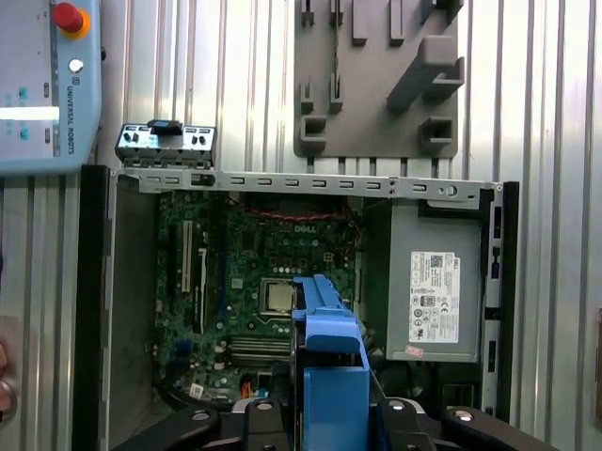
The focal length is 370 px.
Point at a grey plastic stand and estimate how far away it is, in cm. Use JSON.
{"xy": [379, 69], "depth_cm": 46.7}
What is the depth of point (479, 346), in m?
0.315
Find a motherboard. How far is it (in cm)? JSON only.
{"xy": [232, 253], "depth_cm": 45.5}
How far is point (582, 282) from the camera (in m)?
0.477
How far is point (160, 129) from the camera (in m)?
0.336
